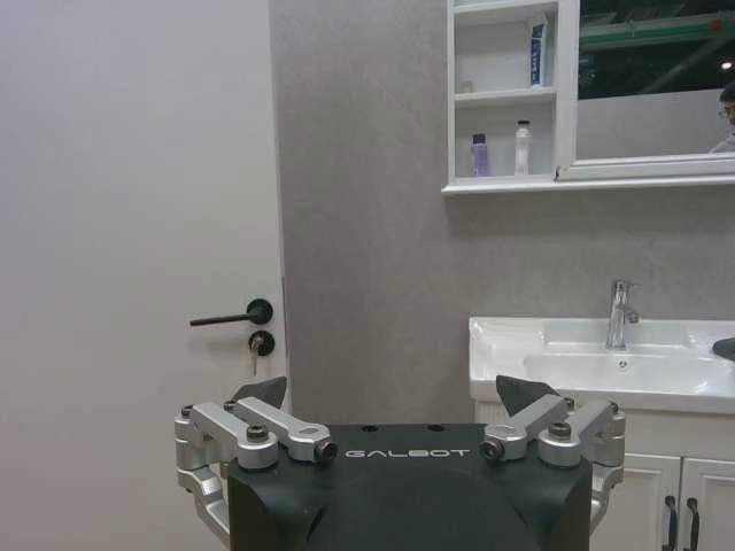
**Question:** how far away is the cabinet near <505, 178> from the white washbasin near <505, 346>
**Answer:** 45.3 centimetres

**Question:** how far away is the point at <642, 356> from the point at <114, 113>
**Answer:** 131.7 centimetres

**Question:** how far away is the point at <125, 86> from the point at <524, 118>
**Answer:** 97.1 centimetres

